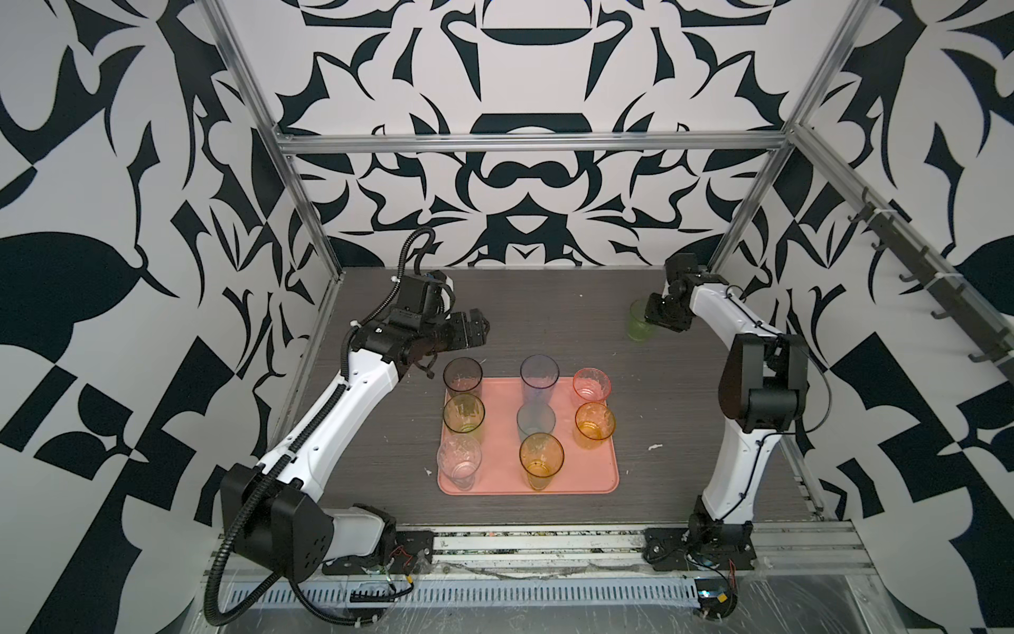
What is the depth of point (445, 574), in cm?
73.2
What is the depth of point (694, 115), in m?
0.934
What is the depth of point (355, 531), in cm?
57.7
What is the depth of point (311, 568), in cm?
44.6
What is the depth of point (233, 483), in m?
0.403
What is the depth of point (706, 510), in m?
0.672
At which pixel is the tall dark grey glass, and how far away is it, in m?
(460, 373), 0.861 m
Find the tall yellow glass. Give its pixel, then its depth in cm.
(539, 461), 85.2 cm
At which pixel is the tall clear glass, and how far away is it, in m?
(460, 462), 0.851 m
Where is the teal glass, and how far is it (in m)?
(531, 419), 0.872 m
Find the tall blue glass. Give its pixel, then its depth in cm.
(538, 373), 86.0 cm
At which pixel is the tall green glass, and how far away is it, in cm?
(462, 409), 85.0 cm
